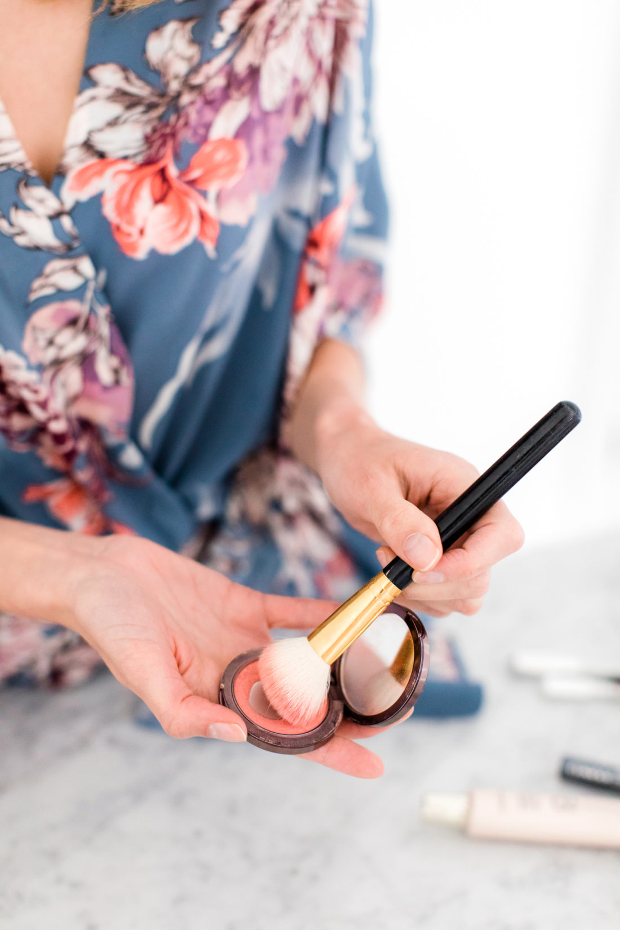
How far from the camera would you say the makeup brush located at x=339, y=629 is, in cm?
I'd estimate 40.1 cm.
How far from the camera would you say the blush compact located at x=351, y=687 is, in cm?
I'd estimate 43.3 cm.
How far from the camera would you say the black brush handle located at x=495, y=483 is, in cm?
I'd estimate 37.9 cm.
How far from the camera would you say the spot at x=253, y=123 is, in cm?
I'd estimate 47.0 cm.
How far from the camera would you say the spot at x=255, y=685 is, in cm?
I'd estimate 41.7 cm.
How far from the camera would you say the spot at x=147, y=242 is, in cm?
I'd estimate 46.4 cm.
